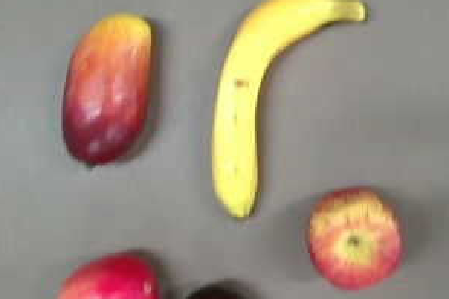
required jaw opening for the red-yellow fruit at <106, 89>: 62mm.
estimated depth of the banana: 446mm.
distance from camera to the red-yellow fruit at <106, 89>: 444mm.
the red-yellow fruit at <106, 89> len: 116mm.
